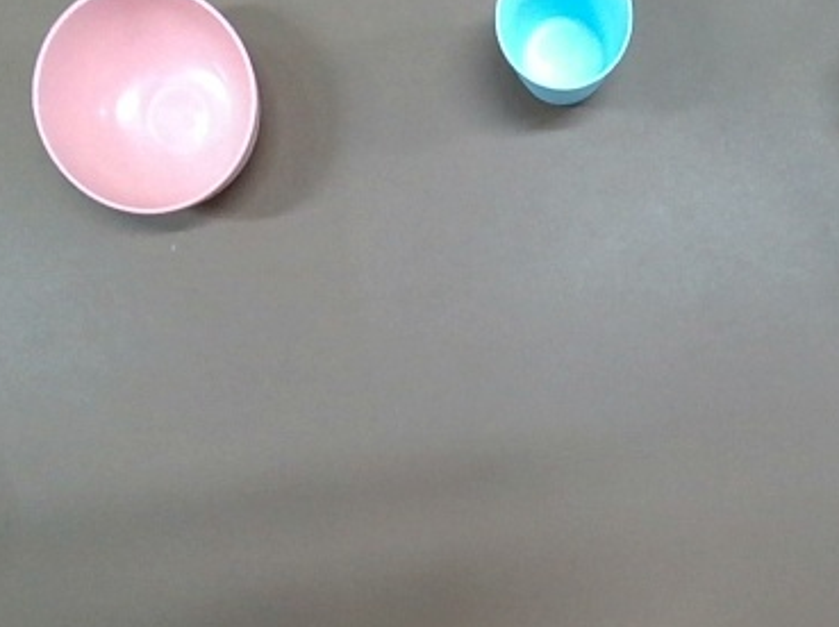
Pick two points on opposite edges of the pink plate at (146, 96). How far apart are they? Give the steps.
Physical size ≈ 13.6 cm
Edges: (32, 96), (258, 96)
Size in pixels = 258 - 32 = 226 px
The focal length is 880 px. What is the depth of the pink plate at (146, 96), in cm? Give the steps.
Depth = focal length × physical size / size in pixels = 880 × 13.6 / 226 = 53.0 cm
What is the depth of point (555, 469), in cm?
59.6
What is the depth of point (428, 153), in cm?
57.5
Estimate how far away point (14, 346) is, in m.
0.60
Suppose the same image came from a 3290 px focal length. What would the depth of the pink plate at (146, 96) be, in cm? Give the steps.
Depth = focal length × physical size / size in pixels = 3290 × 13.6 / 226 = 198.0 cm
